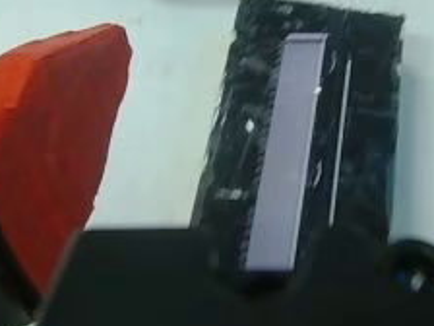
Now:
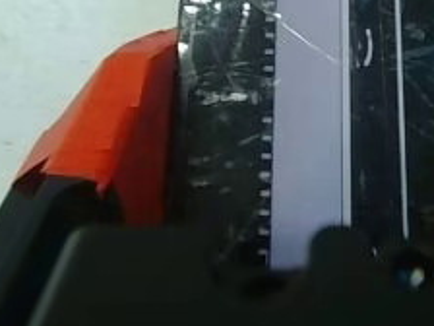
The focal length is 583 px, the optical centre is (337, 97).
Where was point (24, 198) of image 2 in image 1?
on the gripper
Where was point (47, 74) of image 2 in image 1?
[133, 178]
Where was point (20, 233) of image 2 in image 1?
on the gripper
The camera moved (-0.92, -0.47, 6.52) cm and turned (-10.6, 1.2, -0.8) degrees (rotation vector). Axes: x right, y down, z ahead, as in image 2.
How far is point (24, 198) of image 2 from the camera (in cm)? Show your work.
In image 1: it moves with the camera, so can't triangulate
Depth by eye ≈ 7.4 cm
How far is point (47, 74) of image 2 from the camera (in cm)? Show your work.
In image 1: (133, 178)
Lens distortion: small
Without the rotation = (133, 178) rotated by (10.6, -1.2, 0.8) degrees = (121, 67)
Shift in x = 121 - 47 = 74 px
Pixels from centre = 121 - 337 = -216 px
Depth = (focal length × move right - pixels from centre × move ahead) / shift = (583 × (-0.92) - (-216) × 6.52) / 74 = (-536.36 - (-1408.32)) / 74 = 871.96 / 74 = 11.8 cm
